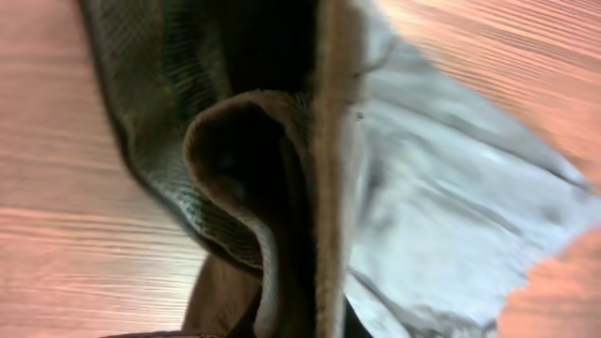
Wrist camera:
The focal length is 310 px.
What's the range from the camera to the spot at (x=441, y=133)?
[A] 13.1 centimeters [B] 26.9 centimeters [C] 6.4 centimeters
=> B
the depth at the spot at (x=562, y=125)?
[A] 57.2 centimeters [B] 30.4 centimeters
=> B
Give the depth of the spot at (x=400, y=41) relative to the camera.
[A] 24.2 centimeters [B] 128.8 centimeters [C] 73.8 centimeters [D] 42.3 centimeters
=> A
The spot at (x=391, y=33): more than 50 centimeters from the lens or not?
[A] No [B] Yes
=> A
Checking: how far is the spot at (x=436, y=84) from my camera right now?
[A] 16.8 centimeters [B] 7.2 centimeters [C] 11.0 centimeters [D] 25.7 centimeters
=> D
